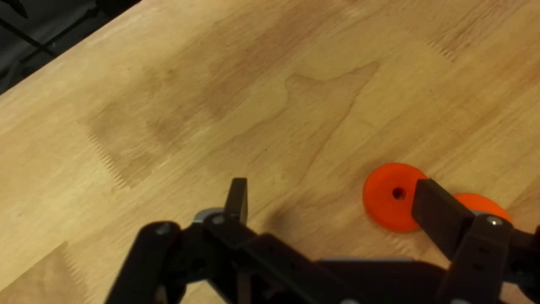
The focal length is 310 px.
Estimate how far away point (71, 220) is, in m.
0.198
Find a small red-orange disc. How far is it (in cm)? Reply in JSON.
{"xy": [473, 201], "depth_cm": 15.8}
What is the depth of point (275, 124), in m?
0.204
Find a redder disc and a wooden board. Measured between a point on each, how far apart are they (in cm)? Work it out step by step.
Redder disc: at (390, 182), depth ~ 17.0 cm
Wooden board: at (289, 93), depth ~ 21.1 cm
Gap in the image plane ~ 7.8 cm
Depth gap = 21.1 - 17.0 = 4.1 cm
Total distance = sqrt(gap in the image plane**2 + depth gap**2) = sqrt(7.8**2 + 4.1**2) = 8.8 cm
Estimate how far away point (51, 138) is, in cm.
22.5
